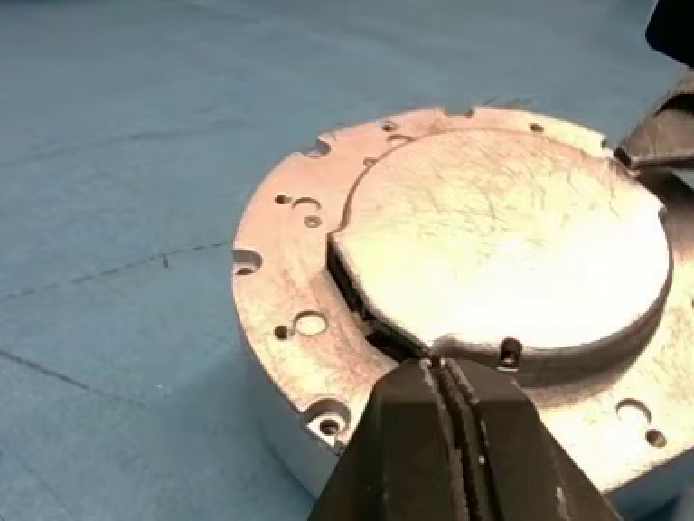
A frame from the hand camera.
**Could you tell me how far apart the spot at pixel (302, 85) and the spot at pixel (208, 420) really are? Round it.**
Roughly 0.23 metres in a straight line.

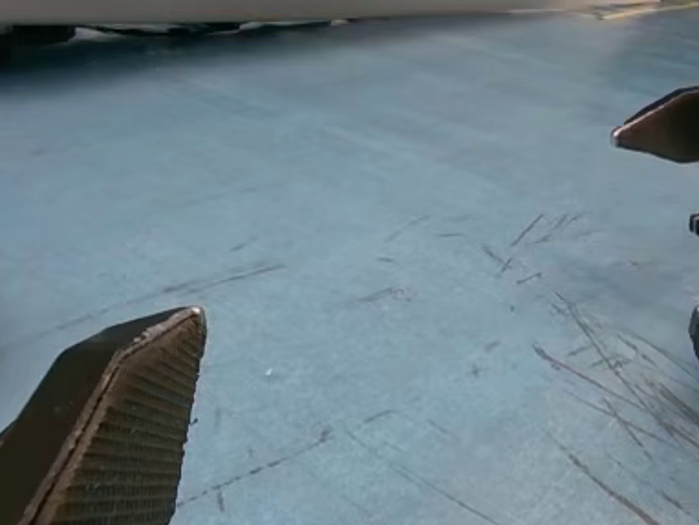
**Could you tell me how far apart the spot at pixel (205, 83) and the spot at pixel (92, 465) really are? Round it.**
Roughly 0.44 metres in a straight line.

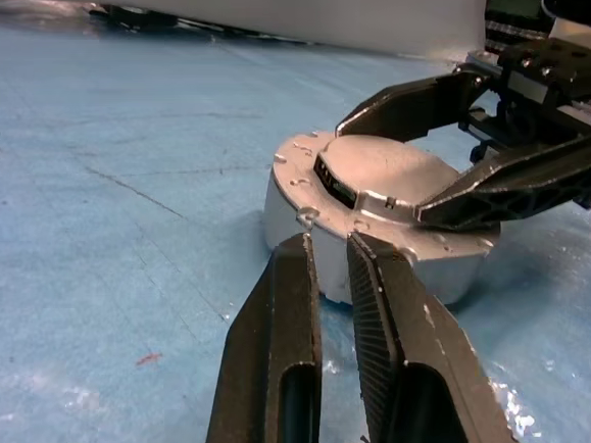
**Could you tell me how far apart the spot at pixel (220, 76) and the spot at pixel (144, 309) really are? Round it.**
Roughly 0.32 metres in a straight line.

